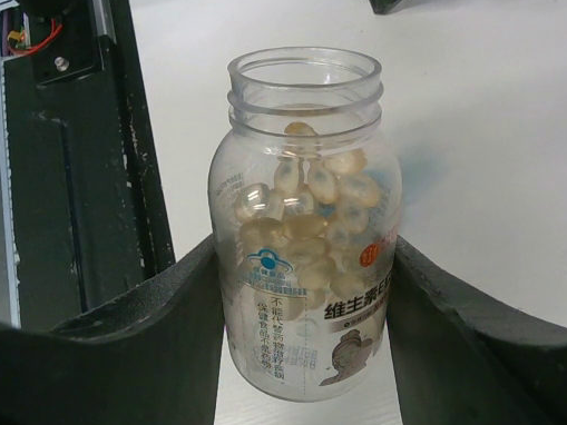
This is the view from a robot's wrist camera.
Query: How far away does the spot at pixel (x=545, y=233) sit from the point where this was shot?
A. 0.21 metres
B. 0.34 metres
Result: B.
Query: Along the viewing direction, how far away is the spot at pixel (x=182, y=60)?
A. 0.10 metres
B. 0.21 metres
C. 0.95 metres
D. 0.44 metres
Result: D.
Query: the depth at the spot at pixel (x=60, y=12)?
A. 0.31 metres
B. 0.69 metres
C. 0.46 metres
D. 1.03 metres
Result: C.
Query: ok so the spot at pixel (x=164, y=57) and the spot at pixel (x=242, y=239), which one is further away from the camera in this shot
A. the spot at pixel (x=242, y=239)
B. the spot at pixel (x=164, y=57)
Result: B.
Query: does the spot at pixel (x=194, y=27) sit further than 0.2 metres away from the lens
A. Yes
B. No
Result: A.
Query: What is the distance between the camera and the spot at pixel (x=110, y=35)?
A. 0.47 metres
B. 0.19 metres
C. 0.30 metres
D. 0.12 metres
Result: A.
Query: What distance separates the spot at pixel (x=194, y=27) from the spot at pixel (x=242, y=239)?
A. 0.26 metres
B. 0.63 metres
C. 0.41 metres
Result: C.
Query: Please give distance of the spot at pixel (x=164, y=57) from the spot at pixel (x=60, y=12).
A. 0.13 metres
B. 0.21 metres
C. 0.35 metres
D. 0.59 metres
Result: A.
